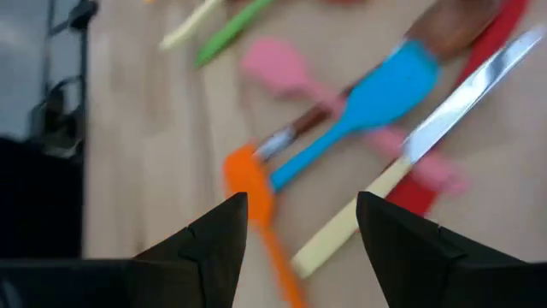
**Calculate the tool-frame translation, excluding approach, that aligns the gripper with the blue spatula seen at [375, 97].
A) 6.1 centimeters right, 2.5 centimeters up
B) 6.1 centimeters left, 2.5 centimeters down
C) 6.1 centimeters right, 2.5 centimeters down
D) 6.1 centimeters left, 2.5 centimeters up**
A)

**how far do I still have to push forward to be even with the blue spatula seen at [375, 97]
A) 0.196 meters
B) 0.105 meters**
B)

